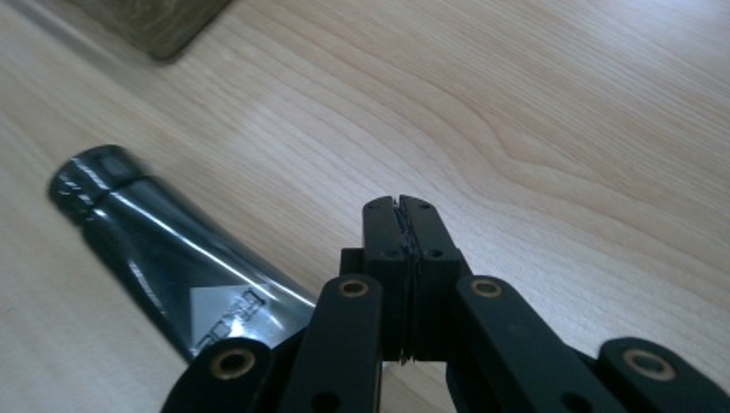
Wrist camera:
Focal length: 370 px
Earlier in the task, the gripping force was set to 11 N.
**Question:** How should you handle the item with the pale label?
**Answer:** I should grip it firmly but gently across its body, since its smooth, shiny surface may slip.

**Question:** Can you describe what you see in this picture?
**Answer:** A glossy black bottle-like container with a pale label lies on a light wood-grain surface beside my black gripper, with part of a brownish object at the top left.

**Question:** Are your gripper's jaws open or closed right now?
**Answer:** My gripper is closed.

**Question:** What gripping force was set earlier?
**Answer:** The gripping force was set to 11 N.

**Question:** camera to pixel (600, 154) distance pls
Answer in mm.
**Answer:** 176 mm

